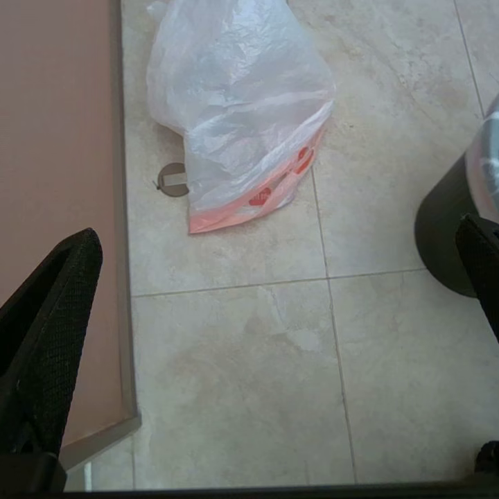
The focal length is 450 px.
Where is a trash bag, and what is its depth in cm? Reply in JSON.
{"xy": [240, 85], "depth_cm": 62.0}
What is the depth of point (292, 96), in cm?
66.4
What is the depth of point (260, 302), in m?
0.673
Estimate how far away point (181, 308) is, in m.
0.662
